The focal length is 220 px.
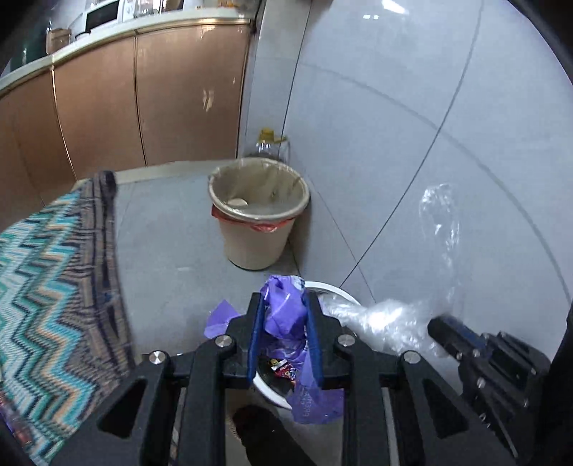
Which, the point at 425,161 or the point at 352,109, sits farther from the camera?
the point at 352,109

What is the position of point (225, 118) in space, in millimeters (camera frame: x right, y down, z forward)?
(-252, -531, 823)

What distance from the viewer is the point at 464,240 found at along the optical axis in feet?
0.656

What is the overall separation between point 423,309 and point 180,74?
102.3cm

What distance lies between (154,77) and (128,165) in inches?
17.69

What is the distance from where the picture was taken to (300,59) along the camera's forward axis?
53.1cm

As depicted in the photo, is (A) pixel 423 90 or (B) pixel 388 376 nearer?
(B) pixel 388 376

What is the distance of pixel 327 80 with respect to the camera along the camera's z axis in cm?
42.8

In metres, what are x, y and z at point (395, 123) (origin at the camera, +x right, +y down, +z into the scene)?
(0.175, -0.185, 0.278)

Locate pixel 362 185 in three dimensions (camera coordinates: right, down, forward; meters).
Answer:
(0.150, -0.106, 0.388)

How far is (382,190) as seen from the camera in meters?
0.339

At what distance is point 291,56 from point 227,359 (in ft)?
2.628

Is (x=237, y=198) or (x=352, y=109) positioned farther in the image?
(x=237, y=198)

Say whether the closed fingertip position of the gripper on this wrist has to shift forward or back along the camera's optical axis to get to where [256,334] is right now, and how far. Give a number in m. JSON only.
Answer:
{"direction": "back", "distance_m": 0.045}

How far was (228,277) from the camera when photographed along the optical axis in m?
0.697

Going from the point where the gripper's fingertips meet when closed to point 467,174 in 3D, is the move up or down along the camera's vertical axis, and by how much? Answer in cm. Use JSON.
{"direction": "up", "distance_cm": 11.4}

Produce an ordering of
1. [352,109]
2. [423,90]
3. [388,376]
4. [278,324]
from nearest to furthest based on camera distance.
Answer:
[388,376], [278,324], [423,90], [352,109]

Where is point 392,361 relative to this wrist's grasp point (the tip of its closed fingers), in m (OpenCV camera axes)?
(0.041, 0.010, -0.064)

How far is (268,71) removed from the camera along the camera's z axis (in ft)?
1.867

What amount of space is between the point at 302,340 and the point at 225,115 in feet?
3.133

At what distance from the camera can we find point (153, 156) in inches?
33.35

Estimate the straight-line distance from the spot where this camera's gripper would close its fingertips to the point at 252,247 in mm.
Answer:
498

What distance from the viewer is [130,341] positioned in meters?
0.129

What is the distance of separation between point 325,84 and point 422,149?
342 millimetres

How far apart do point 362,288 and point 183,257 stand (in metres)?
0.586

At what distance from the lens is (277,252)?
693mm

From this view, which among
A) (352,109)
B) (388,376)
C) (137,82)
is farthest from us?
(137,82)
